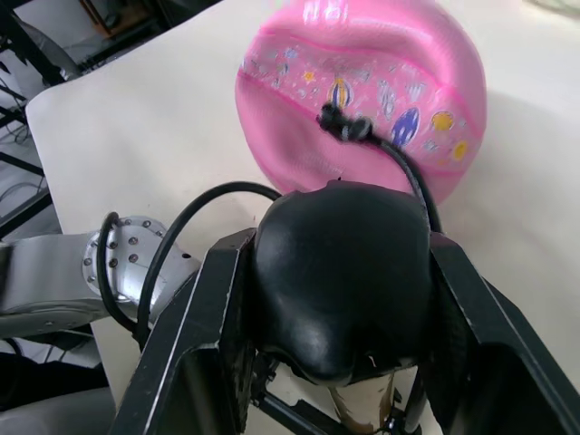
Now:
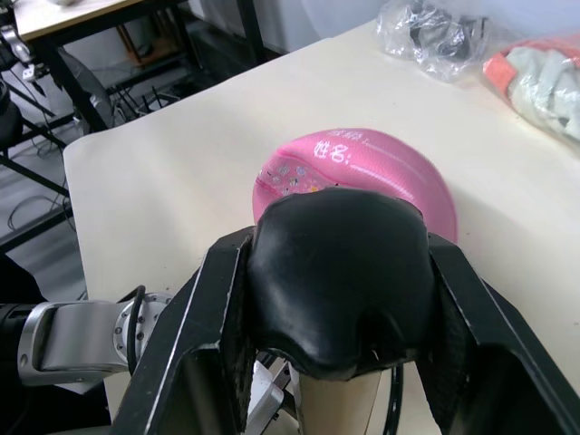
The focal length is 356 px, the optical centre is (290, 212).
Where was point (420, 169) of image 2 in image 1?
[438, 9]
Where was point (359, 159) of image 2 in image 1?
[360, 6]
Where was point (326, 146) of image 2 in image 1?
[317, 4]
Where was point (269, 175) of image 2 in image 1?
[254, 64]
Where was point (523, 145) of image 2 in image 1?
[540, 27]
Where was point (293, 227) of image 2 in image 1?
on the gripper
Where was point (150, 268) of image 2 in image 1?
[134, 208]
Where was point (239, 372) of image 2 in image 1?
on the gripper
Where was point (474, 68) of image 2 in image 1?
out of view
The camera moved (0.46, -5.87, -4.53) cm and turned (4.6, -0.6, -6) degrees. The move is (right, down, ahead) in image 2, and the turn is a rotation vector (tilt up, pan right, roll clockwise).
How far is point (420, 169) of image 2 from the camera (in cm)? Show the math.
Match in image 1: (438, 9)
Lens distortion: small
Corrected for the turn = (438, 9) rotated by (-4.6, 0.6, 6) degrees = (455, 60)
Shift in y = 60 - 169 = -109 px
Pixels from centre = 60 - 212 = -152 px
Depth = (focal length × move down - pixels from centre × move ahead) / shift = (356 × (-5.87) - (-152) × (-4.53)) / (-109) = (-2089.72 - 688.56) / (-109) = -2778.28 / (-109) = 25.5 cm
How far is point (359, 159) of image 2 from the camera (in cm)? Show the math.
Match in image 1: (360, 6)
Lens distortion: small
Corrected for the turn = (360, 6) rotated by (-4.6, 0.6, 6) degrees = (380, 50)
Shift in y = 50 - 159 = -109 px
Pixels from centre = 50 - 212 = -162 px
Depth = (focal length × move down - pixels from centre × move ahead) / shift = (356 × (-5.87) - (-162) × (-4.53)) / (-109) = (-2089.72 - 733.86) / (-109) = -2823.58 / (-109) = 25.9 cm
